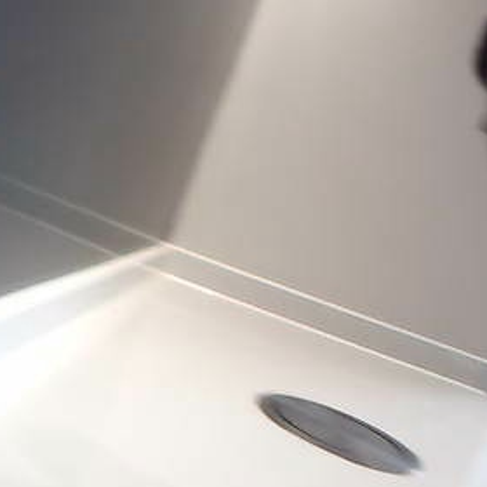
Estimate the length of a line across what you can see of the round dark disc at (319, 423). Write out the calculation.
Physical size: about 15.8 cm
Endpoints: (262, 395), (413, 470)
Apparent size = sqrt((413 - 262)^2 + (470 - 395)^2) = 169 px
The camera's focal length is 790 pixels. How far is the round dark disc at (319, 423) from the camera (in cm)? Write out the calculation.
Distance = focal length * physical size / apparent size = 790 * 15.8 / 169 = 73.9 cm
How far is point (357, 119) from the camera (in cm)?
119.1
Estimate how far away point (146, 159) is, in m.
0.922
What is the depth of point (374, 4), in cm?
115.8
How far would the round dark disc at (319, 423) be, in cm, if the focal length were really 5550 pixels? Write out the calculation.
Distance = focal length * physical size / apparent size = 5550 * 15.8 / 169 = 518.9 cm
